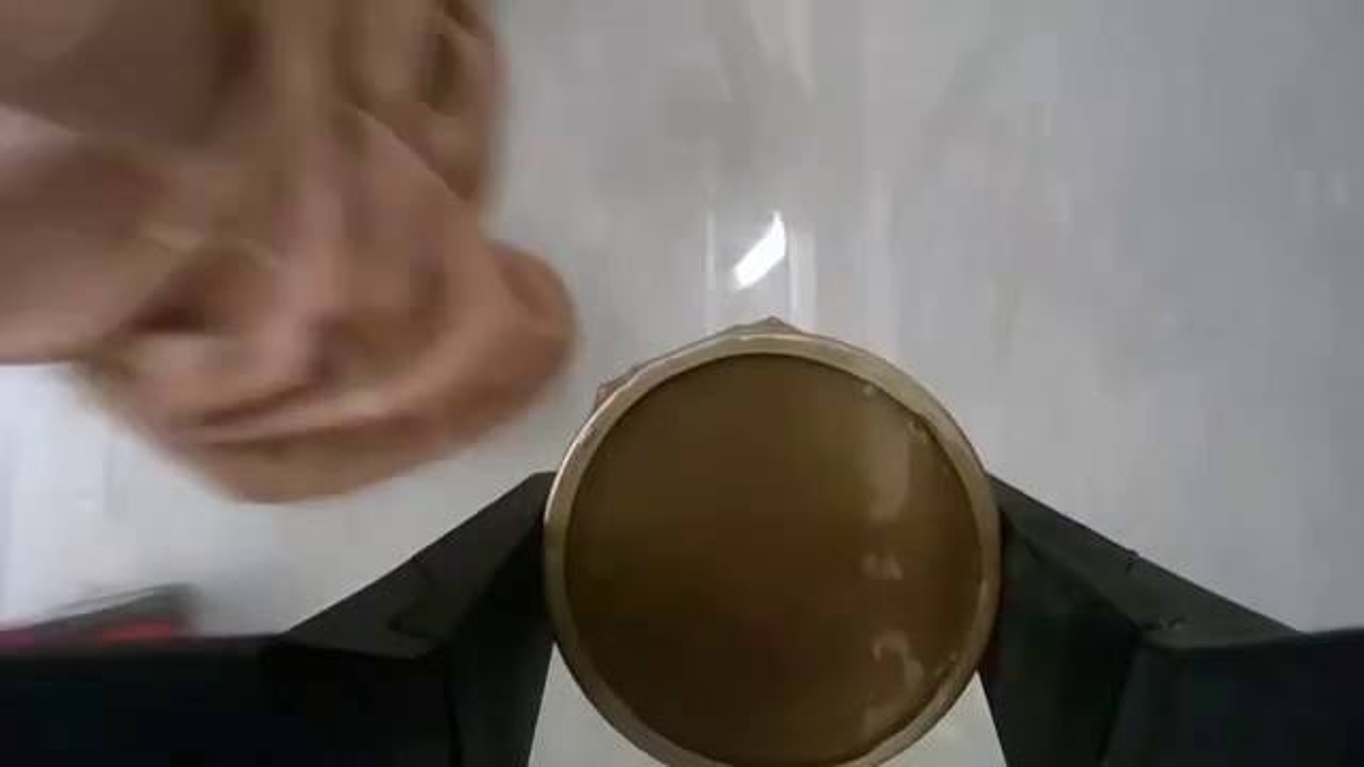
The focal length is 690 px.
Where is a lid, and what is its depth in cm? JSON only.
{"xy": [774, 518], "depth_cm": 9.1}
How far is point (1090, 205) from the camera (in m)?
0.279
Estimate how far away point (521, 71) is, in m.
0.301
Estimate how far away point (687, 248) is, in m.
0.289
